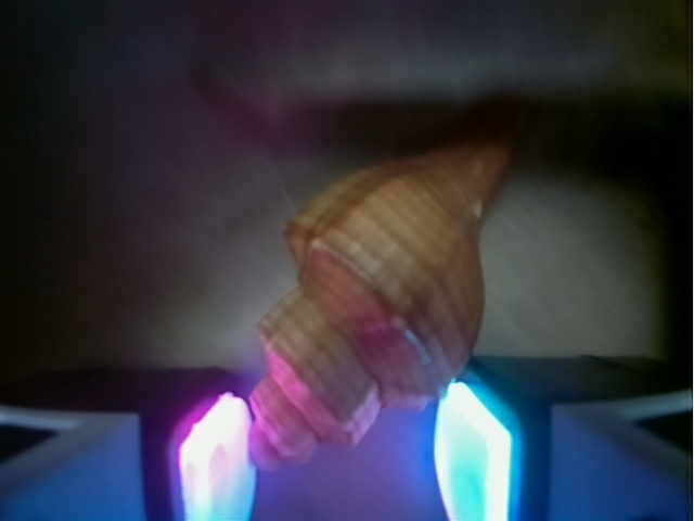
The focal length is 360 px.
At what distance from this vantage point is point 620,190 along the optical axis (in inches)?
3.51

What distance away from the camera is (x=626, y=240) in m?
0.088
